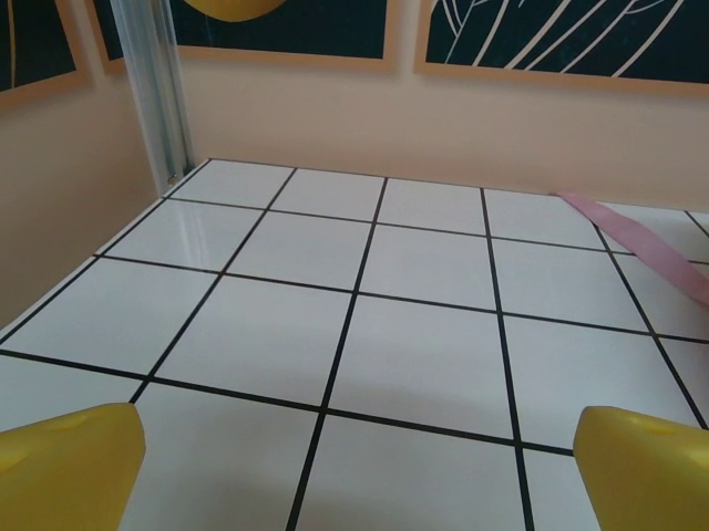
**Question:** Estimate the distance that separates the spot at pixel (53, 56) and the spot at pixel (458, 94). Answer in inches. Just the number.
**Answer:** 14

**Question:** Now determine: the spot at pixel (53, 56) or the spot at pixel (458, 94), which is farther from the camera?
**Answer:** spot at pixel (458, 94)

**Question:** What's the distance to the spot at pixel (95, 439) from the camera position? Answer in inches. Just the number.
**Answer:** 3

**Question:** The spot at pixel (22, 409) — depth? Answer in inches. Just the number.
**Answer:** 9

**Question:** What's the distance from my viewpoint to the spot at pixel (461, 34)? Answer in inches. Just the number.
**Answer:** 16

